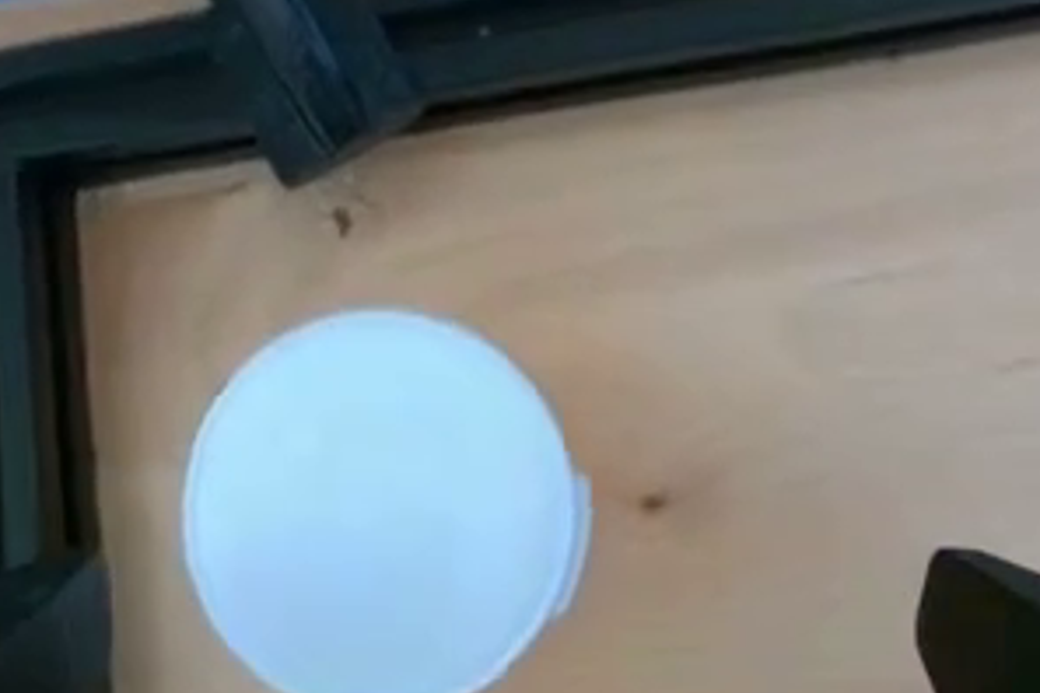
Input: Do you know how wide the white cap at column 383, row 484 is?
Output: 1.7 inches
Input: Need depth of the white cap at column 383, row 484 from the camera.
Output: 4.9 inches
